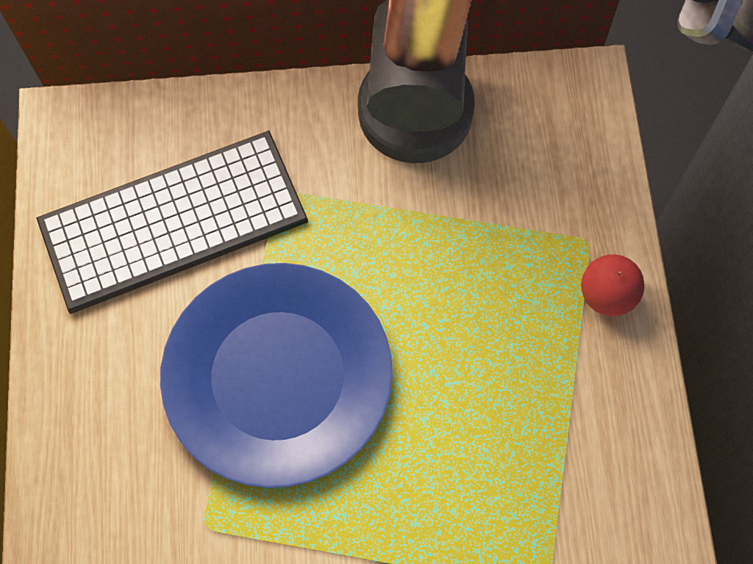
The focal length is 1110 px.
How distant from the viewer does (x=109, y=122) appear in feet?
4.589

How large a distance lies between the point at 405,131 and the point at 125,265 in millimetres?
372

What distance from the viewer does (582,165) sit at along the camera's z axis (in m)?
1.372

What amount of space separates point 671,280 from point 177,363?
1.034m

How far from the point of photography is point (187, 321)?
4.218 ft

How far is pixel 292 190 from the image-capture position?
4.415 ft

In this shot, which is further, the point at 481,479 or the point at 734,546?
the point at 734,546

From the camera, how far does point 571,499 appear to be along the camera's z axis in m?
1.232

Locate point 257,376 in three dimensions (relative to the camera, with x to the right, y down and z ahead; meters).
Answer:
(-0.137, 0.108, 1.277)

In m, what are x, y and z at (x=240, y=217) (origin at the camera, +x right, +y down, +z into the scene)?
(-0.163, -0.078, 1.331)

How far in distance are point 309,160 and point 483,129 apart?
22.0cm

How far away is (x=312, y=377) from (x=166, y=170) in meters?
0.317

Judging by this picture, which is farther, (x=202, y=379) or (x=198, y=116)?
(x=198, y=116)

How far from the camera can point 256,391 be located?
4.169 feet

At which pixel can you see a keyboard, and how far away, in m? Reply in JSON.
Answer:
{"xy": [170, 221], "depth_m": 1.330}

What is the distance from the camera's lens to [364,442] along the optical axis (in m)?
1.232

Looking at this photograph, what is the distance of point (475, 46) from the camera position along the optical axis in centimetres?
155.9
